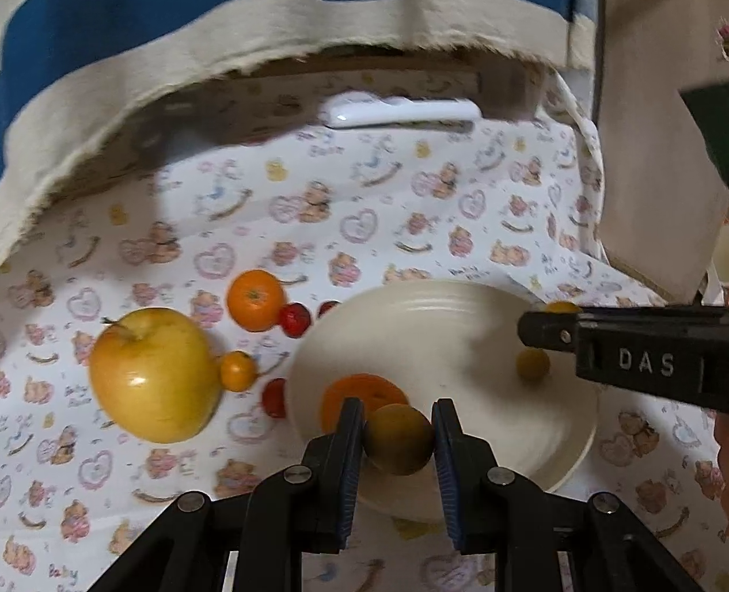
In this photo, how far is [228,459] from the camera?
0.190 m

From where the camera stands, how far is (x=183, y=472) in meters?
0.181

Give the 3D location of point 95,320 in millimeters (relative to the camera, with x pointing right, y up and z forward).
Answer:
(-243, -17, 251)

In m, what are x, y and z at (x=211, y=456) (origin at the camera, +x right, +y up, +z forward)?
(-0.099, -0.099, 0.192)

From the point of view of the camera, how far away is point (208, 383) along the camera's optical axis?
200 millimetres

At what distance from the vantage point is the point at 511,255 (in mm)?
376

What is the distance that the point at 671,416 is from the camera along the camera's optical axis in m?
0.175

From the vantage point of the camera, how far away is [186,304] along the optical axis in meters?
0.285

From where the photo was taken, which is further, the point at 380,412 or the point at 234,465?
the point at 234,465

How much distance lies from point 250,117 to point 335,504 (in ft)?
1.169

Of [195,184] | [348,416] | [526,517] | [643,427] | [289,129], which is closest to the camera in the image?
[526,517]

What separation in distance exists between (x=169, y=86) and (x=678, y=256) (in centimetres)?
52.2

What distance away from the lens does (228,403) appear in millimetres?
227

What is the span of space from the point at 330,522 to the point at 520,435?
163 mm

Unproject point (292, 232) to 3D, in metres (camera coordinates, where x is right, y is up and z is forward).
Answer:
(-0.062, 0.055, 0.297)

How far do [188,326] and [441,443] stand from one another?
17.3 centimetres

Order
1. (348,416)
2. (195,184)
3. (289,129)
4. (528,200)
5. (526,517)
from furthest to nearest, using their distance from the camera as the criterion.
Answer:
(528,200) → (289,129) → (195,184) → (348,416) → (526,517)

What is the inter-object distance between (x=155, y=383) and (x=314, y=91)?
33.1 centimetres

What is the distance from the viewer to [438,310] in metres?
0.275

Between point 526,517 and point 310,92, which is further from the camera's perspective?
point 310,92

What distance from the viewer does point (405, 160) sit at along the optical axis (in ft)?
0.986

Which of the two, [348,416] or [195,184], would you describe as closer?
[348,416]

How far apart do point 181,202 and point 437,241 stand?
250mm
